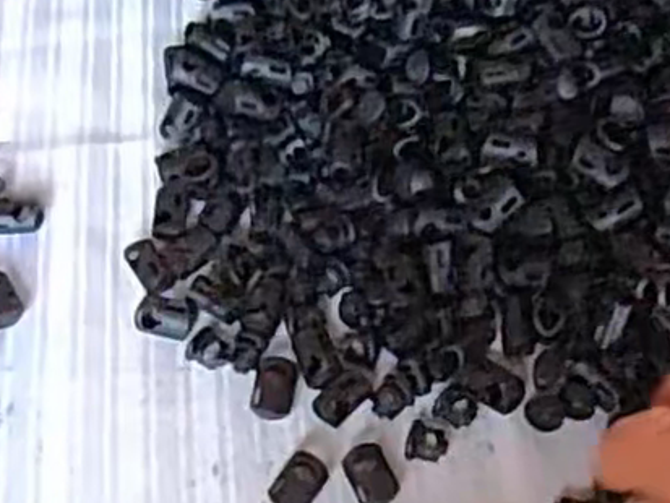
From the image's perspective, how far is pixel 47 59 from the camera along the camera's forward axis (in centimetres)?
43.3

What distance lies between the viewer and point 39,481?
36.2 centimetres

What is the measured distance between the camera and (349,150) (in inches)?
15.06

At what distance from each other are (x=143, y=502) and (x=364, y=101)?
0.516ft

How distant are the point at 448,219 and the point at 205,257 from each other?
9.0 cm

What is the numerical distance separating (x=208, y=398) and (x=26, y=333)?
7.1cm

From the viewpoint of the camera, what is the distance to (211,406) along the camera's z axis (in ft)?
1.213

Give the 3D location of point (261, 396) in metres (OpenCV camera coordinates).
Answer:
(-0.025, 0.049, 0.366)

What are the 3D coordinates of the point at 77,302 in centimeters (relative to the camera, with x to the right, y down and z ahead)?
(-9.3, 1.8, 38.7)

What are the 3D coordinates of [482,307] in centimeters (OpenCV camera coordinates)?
(5.1, 1.9, 36.4)

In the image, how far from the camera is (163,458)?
36.4cm

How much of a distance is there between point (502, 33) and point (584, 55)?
30 millimetres

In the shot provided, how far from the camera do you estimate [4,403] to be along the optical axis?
0.373 m

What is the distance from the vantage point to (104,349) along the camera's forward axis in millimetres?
380

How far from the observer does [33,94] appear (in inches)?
16.76

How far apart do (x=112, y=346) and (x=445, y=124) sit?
0.467 feet

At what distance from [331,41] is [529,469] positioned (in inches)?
6.59

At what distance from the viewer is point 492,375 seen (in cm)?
36.0
